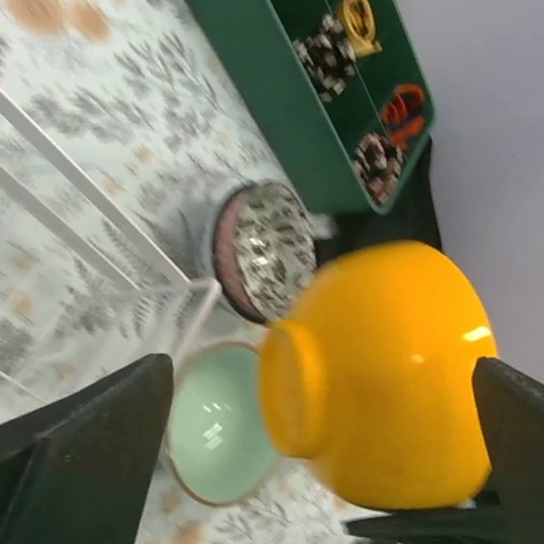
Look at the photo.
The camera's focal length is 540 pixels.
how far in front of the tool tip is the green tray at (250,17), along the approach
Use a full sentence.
The forward offset of the green tray from the gripper's fingertips along the approach axis is 39.0 cm.

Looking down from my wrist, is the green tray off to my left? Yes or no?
yes

